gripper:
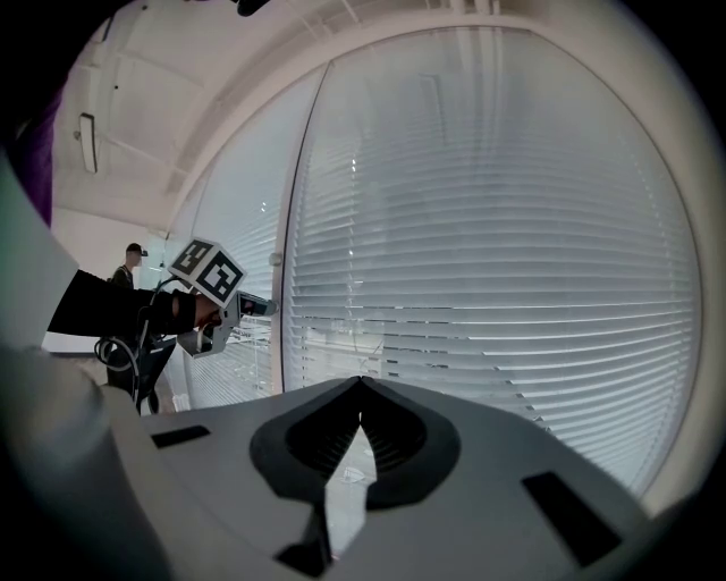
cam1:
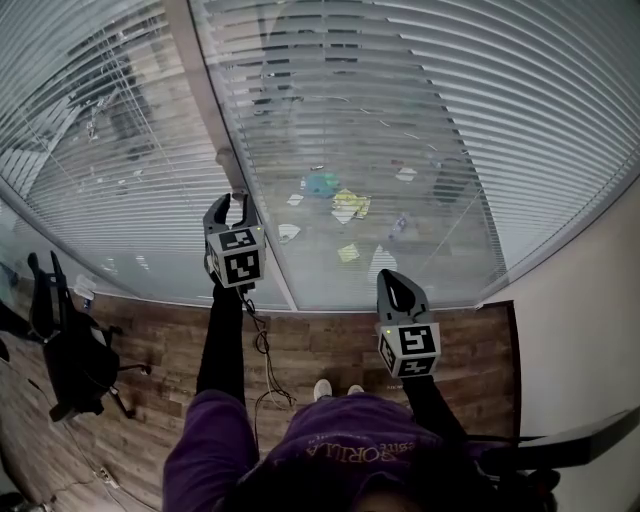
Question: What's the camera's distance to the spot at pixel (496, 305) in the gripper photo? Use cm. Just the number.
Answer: 21.0

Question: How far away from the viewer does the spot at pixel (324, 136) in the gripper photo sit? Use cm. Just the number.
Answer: 38.4

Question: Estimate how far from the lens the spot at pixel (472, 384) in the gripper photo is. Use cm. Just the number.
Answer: 21.2

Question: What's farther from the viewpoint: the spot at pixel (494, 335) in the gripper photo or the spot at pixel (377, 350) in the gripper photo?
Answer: spot at pixel (377, 350) in the gripper photo

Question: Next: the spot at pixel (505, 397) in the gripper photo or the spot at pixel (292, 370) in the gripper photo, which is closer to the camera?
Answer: spot at pixel (505, 397) in the gripper photo

